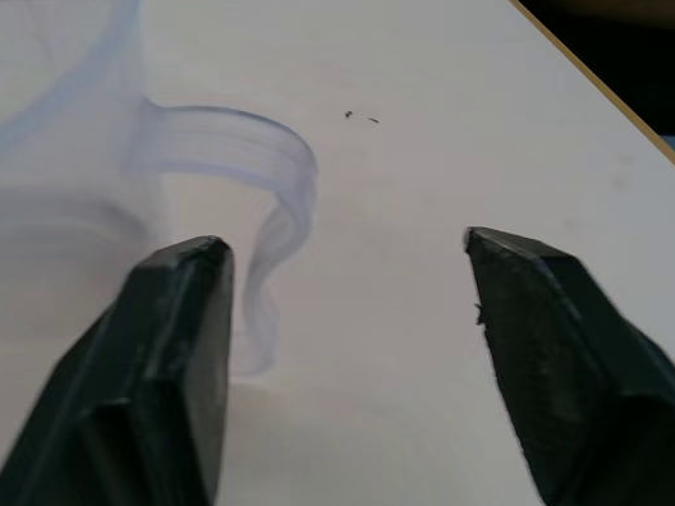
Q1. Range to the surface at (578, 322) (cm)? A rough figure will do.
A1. 6

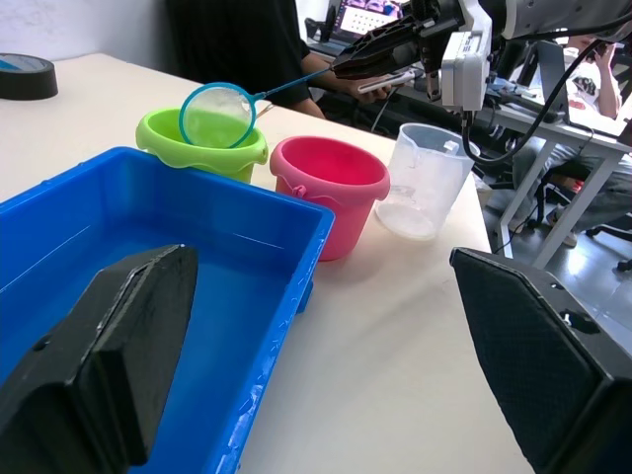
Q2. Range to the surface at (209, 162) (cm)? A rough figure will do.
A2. 31

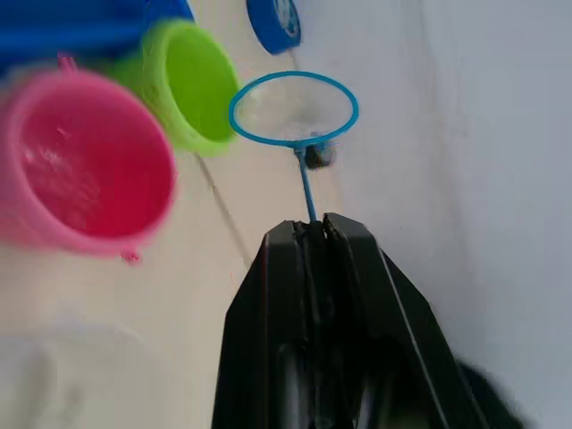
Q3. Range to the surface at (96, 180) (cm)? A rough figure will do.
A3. 24

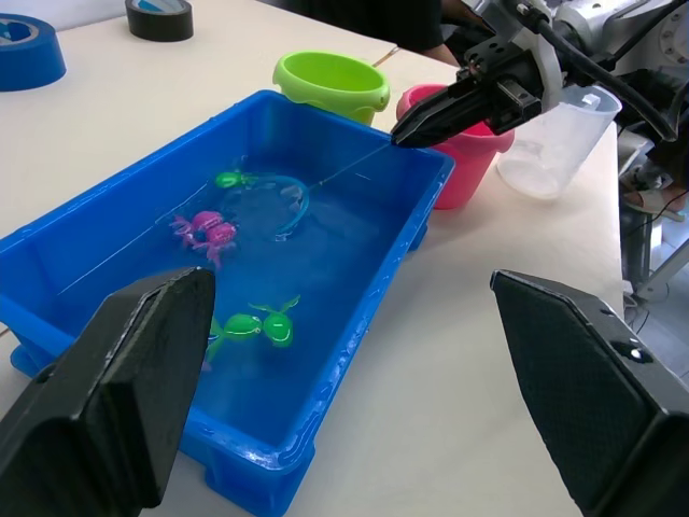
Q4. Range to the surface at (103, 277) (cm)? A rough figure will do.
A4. 26

